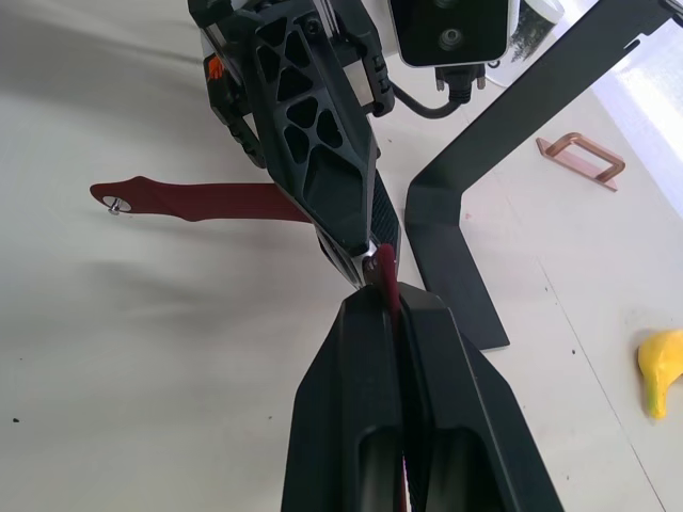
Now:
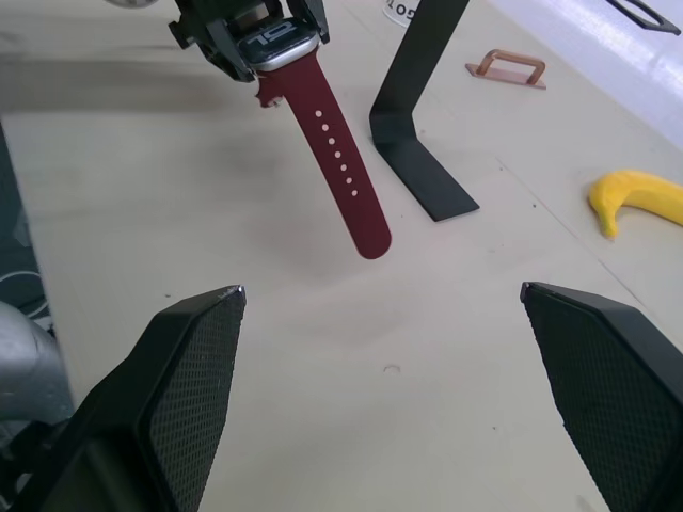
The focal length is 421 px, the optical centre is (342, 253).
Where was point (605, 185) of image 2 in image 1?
[664, 348]
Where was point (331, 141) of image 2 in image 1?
moved
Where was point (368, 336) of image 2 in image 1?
out of view
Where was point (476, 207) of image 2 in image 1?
[506, 343]
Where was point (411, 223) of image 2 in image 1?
hidden
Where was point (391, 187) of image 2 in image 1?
hidden
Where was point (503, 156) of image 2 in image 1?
[552, 271]
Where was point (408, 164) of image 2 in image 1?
[437, 260]
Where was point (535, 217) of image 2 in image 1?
[571, 369]
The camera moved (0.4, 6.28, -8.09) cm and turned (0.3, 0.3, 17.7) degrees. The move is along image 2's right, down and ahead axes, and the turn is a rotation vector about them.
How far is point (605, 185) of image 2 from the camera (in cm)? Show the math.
In image 1: (664, 348)
Lens distortion: small
With the camera's turn undone = (664, 348) rotated by (-0.3, -0.3, -17.7) degrees = (675, 248)
Parallax in x = 675 - 605 = 70 px
Pixels from centre = 675 - 342 = 333 px
Depth = (focal length * move right - pixels from centre * move ahead) / parallax = (421 * 0.4 - 333 * (-8.09)) / 70 = (168.4 - (-2693.97)) / 70 = 2862.37 / 70 = 40.9 cm
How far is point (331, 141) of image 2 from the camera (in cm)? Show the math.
In image 1: it moved, so can't triangulate
Depth: about 19.0 cm
